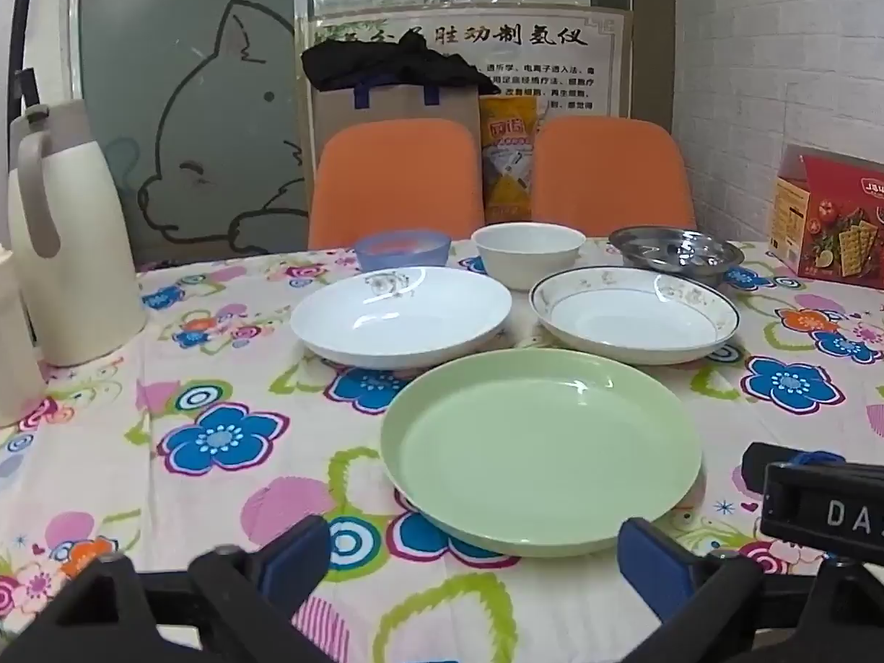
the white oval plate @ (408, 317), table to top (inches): 1
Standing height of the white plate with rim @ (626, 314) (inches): 1
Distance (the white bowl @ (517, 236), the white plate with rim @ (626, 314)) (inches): 6
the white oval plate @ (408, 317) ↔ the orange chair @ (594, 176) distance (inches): 30
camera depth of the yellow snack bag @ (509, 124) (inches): 52
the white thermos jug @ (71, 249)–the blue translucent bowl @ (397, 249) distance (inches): 14
